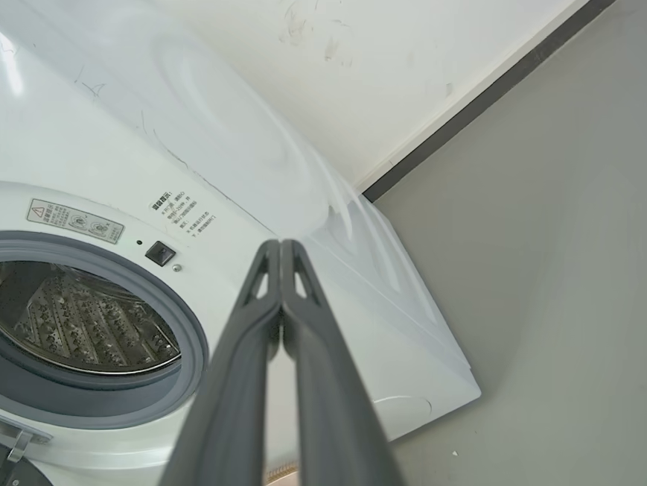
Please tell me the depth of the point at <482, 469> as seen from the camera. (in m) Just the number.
0.511
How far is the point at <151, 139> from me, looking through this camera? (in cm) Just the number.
26.9
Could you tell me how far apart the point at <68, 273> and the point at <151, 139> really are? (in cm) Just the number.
67.4
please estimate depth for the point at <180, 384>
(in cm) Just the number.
46.3
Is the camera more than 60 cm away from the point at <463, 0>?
Yep
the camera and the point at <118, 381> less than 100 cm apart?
Yep
